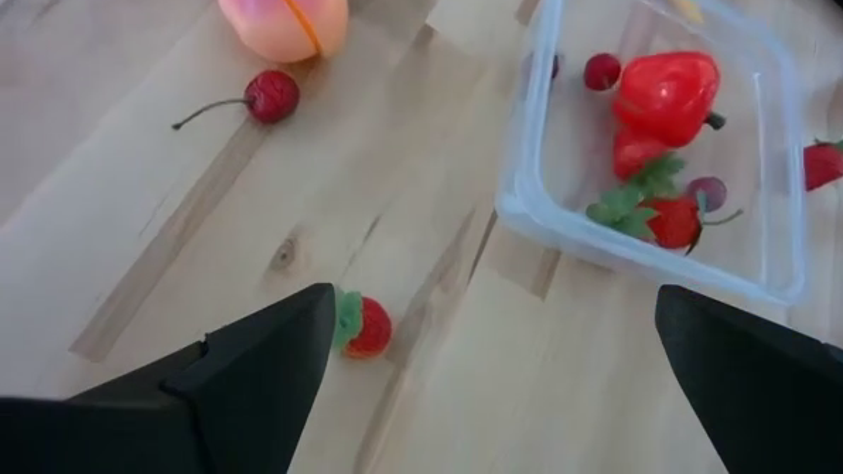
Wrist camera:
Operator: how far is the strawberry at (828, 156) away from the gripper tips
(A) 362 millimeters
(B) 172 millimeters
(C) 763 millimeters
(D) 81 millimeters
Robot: (A)
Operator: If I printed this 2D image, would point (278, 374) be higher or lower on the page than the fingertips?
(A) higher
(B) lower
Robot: (B)
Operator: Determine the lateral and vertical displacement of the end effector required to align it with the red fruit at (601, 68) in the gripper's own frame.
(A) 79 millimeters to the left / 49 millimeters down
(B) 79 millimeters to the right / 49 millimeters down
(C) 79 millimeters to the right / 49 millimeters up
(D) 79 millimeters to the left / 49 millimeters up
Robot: (C)
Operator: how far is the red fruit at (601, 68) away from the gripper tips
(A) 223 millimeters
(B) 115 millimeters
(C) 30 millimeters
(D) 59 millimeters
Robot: (A)
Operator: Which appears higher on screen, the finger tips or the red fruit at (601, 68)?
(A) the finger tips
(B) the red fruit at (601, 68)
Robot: (B)
